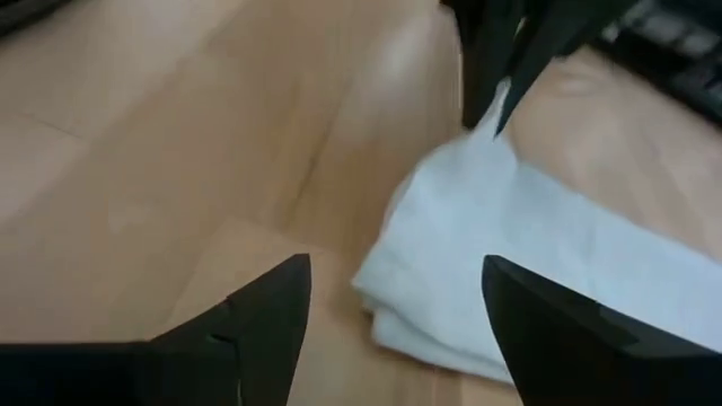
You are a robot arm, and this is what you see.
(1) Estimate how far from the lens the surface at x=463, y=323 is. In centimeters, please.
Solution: 13.2
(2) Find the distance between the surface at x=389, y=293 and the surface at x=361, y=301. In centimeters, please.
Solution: 1.0
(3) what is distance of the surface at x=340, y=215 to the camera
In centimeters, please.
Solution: 14.2
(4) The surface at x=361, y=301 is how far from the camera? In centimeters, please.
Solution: 12.5
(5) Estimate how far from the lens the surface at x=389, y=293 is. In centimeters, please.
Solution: 12.5
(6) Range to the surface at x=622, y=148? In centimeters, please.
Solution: 31.0
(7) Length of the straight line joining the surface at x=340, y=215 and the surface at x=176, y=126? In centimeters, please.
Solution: 6.9
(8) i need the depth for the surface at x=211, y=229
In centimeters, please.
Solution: 11.7
